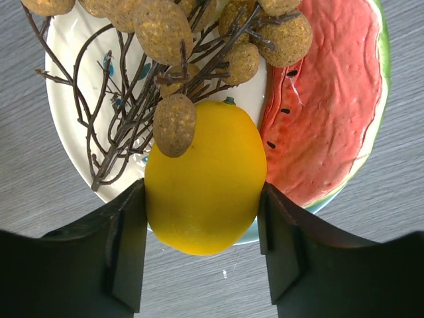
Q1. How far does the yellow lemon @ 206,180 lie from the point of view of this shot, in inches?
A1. Close to 4.5 inches.

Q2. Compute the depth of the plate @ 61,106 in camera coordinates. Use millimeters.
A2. It's 169 millimeters away.

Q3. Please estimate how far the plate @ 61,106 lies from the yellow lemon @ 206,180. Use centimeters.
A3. They're about 12.0 centimeters apart.

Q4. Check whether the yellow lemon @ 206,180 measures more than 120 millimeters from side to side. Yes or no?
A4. No.

